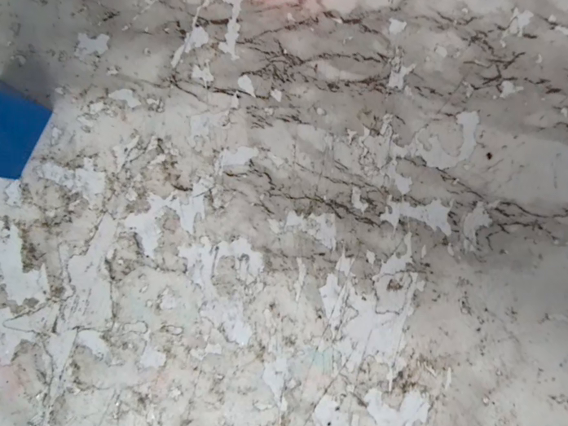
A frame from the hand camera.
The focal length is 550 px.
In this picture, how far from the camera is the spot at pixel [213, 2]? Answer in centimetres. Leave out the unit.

23.5

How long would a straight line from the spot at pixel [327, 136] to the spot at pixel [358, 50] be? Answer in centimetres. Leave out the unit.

3.5

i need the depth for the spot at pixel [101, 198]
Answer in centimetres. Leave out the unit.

24.4

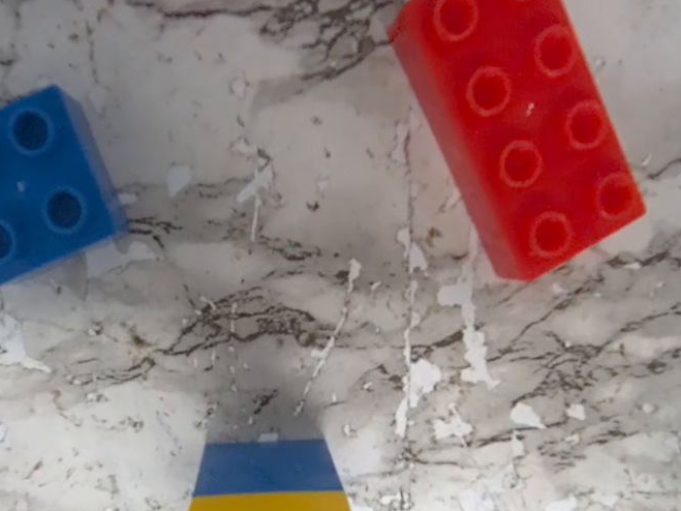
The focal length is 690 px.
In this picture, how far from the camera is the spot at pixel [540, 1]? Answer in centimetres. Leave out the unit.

15.8

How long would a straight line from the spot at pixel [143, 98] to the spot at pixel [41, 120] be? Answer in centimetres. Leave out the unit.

2.8

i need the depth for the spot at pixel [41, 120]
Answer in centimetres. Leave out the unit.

14.7

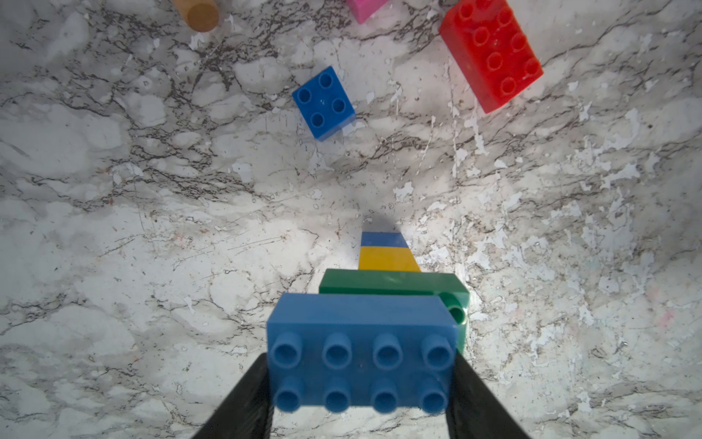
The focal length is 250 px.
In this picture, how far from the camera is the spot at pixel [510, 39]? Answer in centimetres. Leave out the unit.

14.4

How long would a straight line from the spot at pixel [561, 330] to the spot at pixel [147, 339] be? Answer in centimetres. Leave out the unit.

36.8

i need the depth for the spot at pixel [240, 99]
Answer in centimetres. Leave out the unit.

18.5

